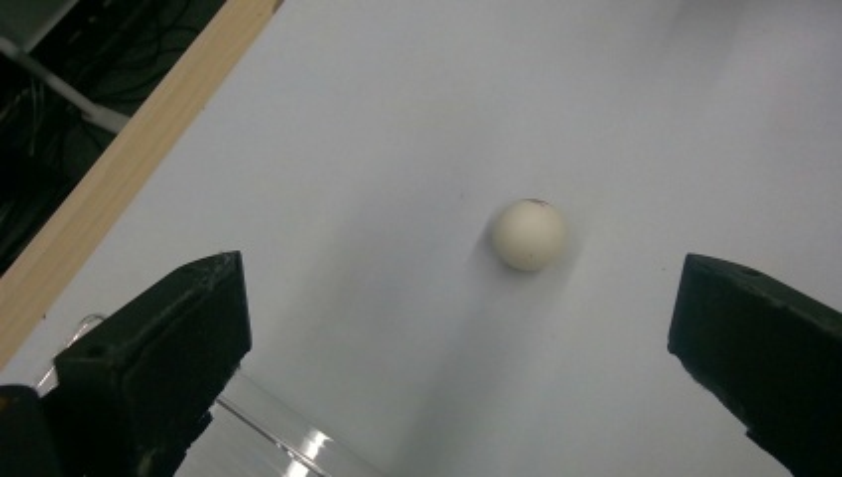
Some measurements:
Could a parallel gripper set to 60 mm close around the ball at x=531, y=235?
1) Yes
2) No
1
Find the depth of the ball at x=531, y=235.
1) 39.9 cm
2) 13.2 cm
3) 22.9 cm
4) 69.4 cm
3
